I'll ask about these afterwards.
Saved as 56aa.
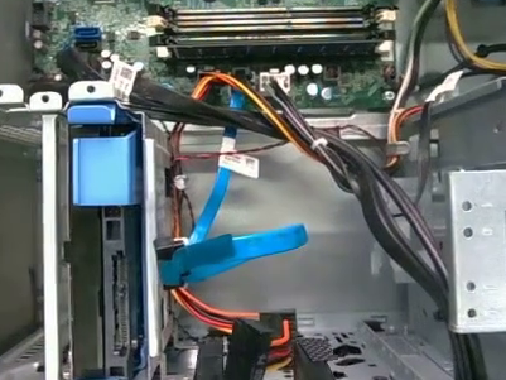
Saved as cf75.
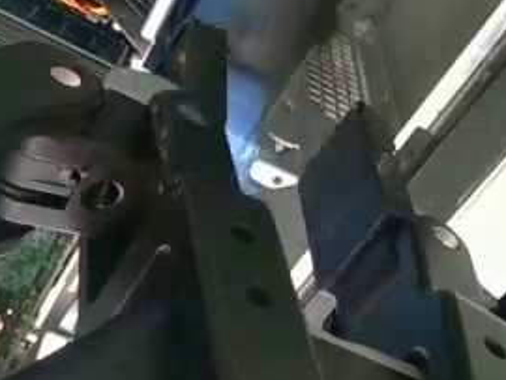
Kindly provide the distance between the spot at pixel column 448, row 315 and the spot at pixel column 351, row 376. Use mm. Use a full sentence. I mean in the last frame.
The distance separating the spot at pixel column 448, row 315 and the spot at pixel column 351, row 376 is roughly 18 millimetres.

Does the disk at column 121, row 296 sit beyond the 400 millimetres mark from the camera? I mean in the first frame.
No

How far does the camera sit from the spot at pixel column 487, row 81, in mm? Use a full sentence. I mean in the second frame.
The camera sees the spot at pixel column 487, row 81 at a depth of 197 millimetres.

